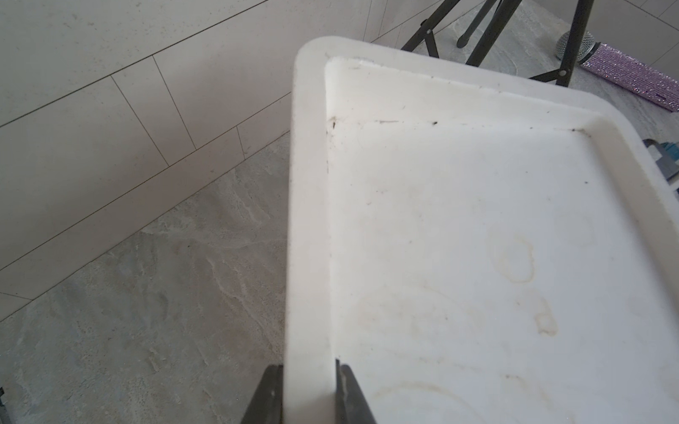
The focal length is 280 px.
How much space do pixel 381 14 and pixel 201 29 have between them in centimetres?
28.3

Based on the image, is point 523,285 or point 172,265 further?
point 172,265

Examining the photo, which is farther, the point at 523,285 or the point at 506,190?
the point at 506,190

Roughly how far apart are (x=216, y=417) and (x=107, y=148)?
28.1cm

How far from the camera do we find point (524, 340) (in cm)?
12.0

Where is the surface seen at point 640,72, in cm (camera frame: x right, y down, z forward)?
(55.3, -24.4, 58.8)

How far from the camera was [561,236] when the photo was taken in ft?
0.48

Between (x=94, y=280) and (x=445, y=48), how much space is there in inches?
26.36

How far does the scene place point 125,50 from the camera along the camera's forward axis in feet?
0.74

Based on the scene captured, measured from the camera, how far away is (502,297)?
4.96 inches

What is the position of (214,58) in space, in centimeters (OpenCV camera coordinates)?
(-13.3, -15.2, 28.8)

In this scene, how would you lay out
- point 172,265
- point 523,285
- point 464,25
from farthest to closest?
point 464,25, point 172,265, point 523,285

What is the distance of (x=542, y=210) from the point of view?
0.494ft

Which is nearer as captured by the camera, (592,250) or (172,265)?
(592,250)

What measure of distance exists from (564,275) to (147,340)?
14.69 inches

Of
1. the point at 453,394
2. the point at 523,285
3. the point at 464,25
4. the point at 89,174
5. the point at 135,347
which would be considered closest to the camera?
the point at 453,394

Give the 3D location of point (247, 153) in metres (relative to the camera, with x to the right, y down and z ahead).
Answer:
(-0.139, -0.081, 0.409)

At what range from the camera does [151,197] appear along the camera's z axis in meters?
0.33

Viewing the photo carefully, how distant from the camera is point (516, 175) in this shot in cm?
15.7

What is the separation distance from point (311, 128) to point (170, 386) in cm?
31.9

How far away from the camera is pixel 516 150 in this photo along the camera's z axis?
0.539 feet

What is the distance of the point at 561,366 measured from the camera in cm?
12.0

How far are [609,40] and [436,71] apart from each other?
0.83 meters
